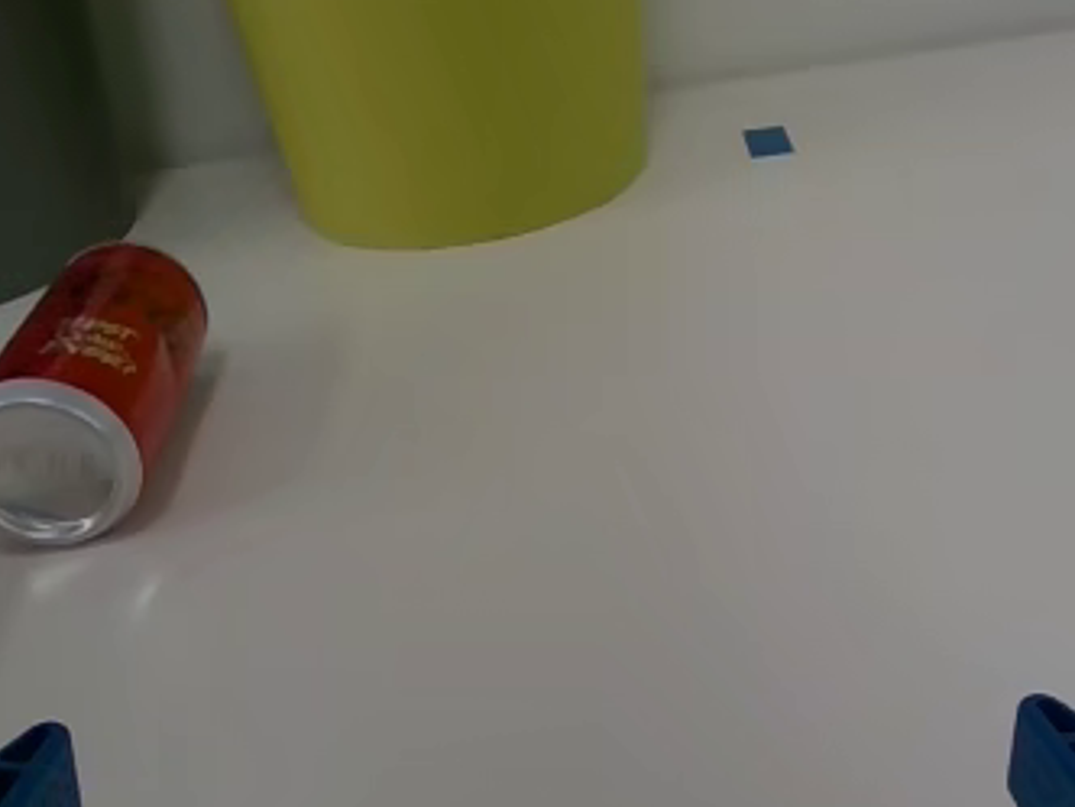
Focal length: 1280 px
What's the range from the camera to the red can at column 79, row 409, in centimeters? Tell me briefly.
The distance from the camera to the red can at column 79, row 409 is 33.4 centimeters.
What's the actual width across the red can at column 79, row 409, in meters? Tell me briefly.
The real width of the red can at column 79, row 409 is roughly 0.050 meters.
